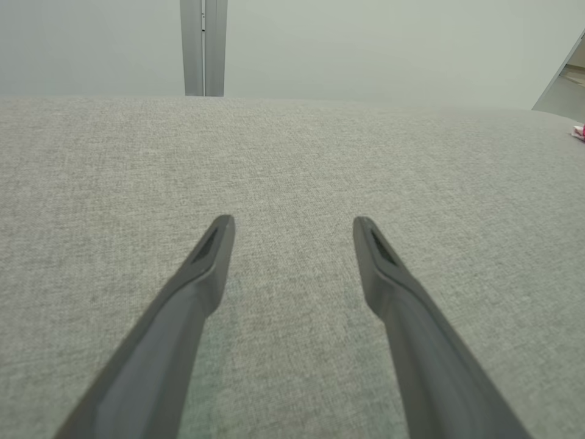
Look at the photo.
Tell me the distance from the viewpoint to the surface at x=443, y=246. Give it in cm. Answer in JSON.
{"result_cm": 15.8}
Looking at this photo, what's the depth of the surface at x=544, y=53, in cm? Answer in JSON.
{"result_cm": 78.4}
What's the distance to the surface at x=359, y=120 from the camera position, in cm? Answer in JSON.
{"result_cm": 27.2}
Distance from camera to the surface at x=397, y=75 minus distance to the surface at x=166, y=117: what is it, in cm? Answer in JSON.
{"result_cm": 45.8}
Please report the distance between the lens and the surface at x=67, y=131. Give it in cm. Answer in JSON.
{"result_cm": 18.0}
